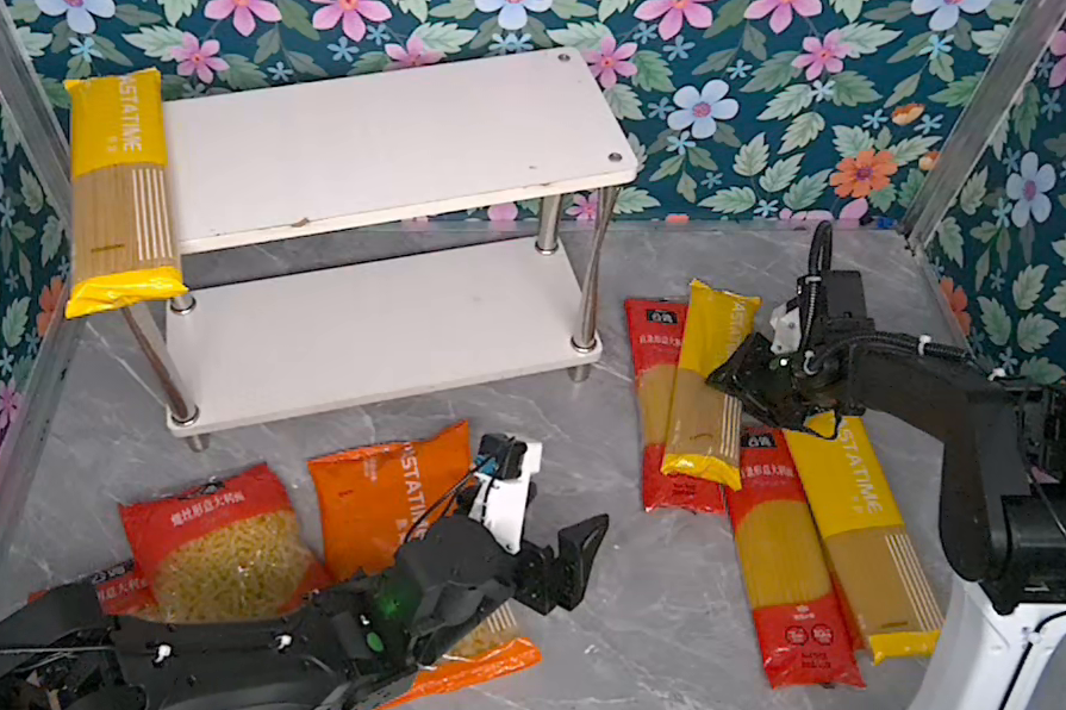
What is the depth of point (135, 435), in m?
1.03
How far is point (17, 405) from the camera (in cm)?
110.9
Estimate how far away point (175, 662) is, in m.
0.49
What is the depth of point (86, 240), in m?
0.71
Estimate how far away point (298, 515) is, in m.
0.96
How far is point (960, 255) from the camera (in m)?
1.19
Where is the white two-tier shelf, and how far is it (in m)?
(441, 224), 1.267 m
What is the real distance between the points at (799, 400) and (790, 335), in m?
0.24
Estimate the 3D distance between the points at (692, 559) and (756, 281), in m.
0.41
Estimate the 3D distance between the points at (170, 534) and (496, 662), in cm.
35.0
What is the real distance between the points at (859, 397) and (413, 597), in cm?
42.0
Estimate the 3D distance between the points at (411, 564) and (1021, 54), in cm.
93.1
